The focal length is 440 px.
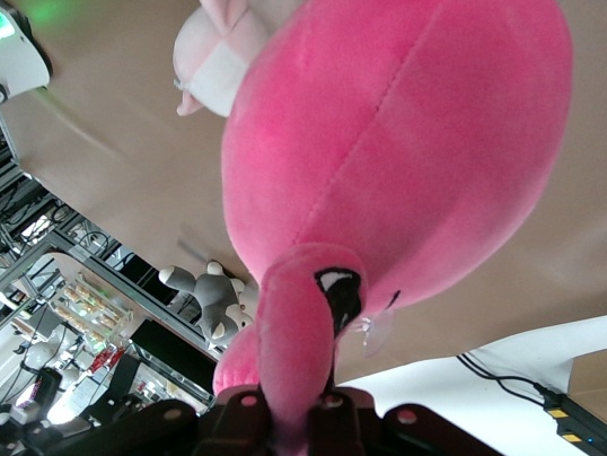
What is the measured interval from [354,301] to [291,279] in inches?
0.85

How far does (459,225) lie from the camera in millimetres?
151

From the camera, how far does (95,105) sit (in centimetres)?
92.5

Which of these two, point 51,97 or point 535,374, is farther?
point 51,97

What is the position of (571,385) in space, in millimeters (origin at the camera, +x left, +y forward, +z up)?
(-433, 680, -255)

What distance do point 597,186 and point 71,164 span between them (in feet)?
4.149

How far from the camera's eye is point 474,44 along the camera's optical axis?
0.141 m

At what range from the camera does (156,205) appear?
1139mm

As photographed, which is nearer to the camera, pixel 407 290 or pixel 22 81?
pixel 407 290

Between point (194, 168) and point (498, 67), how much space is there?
79.9 cm

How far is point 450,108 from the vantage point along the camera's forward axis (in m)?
0.142

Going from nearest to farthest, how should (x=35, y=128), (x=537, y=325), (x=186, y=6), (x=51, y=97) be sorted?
(x=186, y=6), (x=537, y=325), (x=51, y=97), (x=35, y=128)

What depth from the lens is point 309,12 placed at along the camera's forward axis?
15.8 cm

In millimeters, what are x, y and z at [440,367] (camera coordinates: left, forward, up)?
(-300, 941, -305)

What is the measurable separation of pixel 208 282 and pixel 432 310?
609 mm

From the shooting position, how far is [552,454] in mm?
958

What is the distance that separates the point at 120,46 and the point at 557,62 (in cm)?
73.8

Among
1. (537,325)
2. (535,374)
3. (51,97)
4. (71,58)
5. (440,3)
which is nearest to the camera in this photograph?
(440,3)

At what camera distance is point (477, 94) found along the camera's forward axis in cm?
14.2

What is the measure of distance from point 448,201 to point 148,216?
1176 millimetres

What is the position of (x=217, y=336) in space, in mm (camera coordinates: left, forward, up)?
(220, 1139, -279)

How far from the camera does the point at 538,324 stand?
668 mm

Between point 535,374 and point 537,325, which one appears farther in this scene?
point 535,374
